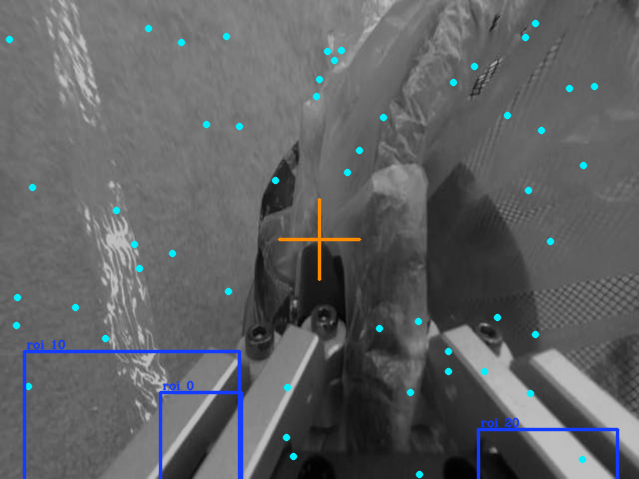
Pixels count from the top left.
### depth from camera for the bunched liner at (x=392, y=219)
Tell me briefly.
8.8 cm or so.

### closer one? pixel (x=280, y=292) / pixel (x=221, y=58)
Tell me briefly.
Looks like pixel (x=280, y=292).

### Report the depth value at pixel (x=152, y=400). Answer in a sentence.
Its depth is about 31.0 cm.

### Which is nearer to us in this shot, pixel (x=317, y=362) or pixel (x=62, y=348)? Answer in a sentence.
Pixel (x=317, y=362) is closer to the camera.

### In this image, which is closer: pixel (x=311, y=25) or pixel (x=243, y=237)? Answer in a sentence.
Pretty sure it's pixel (x=243, y=237).

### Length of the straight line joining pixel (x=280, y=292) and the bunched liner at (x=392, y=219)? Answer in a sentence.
I'd say 8.5 cm.

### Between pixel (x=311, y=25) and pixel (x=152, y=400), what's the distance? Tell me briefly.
Approximately 41.1 cm.

